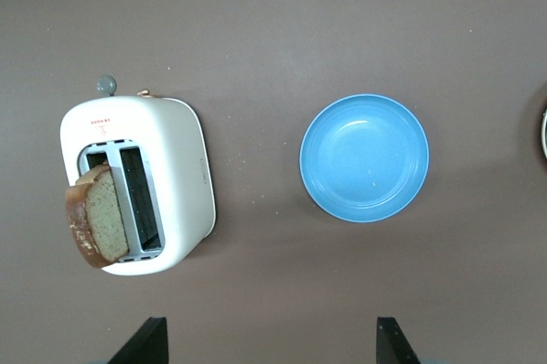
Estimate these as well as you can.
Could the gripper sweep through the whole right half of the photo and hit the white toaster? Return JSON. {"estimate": "no"}
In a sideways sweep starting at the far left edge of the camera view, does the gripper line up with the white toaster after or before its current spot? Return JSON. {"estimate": "before"}
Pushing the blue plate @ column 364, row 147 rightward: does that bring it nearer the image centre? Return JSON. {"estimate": "no"}
